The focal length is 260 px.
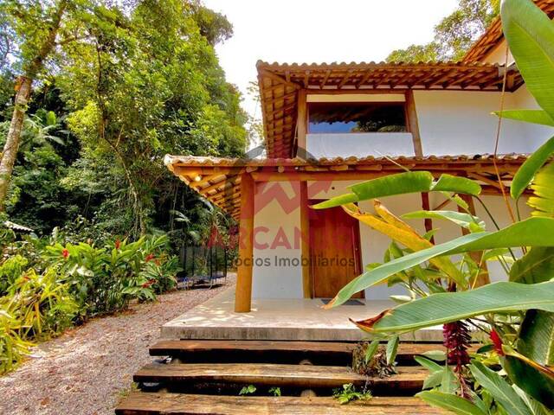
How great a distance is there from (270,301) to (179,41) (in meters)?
9.76

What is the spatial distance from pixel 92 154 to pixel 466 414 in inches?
509

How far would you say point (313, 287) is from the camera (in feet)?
18.4

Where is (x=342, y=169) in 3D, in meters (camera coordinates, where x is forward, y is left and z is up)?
(4.45, -1.11, 0.64)

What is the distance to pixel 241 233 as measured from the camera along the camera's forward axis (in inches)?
176

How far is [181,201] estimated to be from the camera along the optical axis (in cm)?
1202

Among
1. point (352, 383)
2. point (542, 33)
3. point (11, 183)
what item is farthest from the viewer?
point (11, 183)

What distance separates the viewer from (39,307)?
185 inches

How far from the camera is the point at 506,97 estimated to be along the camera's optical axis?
6.16 metres

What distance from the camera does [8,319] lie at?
3734 mm

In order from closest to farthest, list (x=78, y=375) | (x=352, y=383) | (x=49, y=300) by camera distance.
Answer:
(x=352, y=383) → (x=78, y=375) → (x=49, y=300)

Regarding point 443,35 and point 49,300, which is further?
point 443,35

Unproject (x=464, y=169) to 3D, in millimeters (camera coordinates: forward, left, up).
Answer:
(4406, -3160, 650)

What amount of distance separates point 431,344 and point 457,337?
2788 millimetres

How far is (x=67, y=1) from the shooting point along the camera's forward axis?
22.5 feet

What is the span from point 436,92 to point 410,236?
21.8 ft

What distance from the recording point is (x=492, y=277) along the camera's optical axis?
18.0 feet

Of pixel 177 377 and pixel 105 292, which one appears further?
pixel 105 292

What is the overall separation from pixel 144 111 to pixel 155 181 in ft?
8.63

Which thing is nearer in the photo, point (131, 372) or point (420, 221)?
point (131, 372)

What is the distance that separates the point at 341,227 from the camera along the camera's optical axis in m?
5.91

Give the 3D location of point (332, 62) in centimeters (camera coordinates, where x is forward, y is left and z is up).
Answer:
(529, -113, 294)

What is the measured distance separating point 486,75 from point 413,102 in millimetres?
1554
